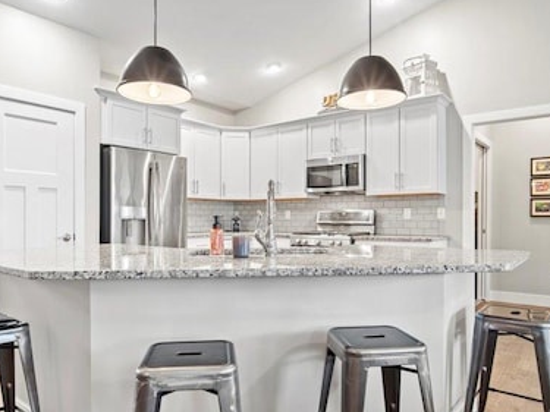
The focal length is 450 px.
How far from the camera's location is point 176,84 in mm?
2235

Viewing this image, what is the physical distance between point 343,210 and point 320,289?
11.8ft

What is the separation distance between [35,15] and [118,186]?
5.11 ft

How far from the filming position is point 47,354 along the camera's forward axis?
1999mm

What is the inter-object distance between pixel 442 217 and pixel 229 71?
2927 mm

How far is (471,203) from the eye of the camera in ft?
15.2

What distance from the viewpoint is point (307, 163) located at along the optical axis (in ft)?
18.0

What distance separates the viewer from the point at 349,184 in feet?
16.5

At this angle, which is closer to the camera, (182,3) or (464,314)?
(464,314)

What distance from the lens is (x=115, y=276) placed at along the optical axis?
1.49 metres

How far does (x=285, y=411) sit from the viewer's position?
1867 millimetres

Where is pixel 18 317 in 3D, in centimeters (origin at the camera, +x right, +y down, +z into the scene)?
(-131, 57, 224)

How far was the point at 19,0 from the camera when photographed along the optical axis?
3590 millimetres

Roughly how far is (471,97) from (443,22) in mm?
869

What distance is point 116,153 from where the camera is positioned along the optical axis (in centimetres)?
432

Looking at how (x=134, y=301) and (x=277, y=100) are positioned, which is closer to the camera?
(x=134, y=301)

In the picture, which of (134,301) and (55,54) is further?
(55,54)

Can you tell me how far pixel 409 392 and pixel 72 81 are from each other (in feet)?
12.2

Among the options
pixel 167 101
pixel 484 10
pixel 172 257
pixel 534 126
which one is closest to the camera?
pixel 172 257

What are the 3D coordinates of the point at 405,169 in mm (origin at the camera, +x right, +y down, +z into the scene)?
(1341, -368, 4703)

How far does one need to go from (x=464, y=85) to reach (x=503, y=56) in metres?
0.42

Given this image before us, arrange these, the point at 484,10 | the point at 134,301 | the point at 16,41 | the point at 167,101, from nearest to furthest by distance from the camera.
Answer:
the point at 134,301 → the point at 167,101 → the point at 16,41 → the point at 484,10

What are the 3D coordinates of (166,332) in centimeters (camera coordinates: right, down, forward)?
(-44, 51, 179)
